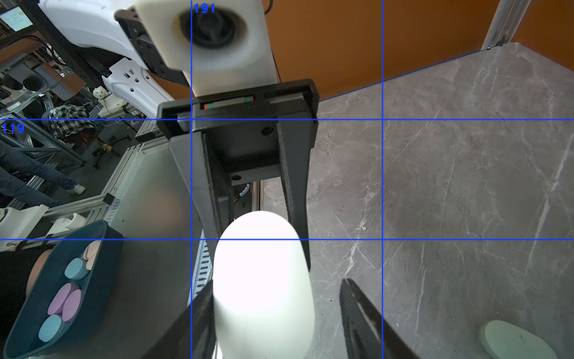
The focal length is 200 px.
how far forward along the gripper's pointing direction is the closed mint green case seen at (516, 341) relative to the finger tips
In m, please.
0.057 m.
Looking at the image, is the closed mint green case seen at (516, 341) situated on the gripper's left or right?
Right.
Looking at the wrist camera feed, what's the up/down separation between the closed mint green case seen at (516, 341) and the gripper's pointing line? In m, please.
Down 0.170 m.
